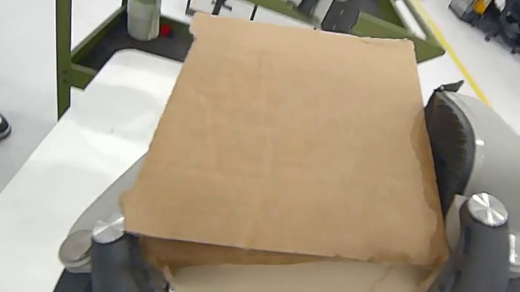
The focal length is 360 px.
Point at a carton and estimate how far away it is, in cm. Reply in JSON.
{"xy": [285, 185], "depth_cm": 8.9}
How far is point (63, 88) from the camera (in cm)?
74.2
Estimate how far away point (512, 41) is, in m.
4.119
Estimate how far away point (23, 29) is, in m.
1.480
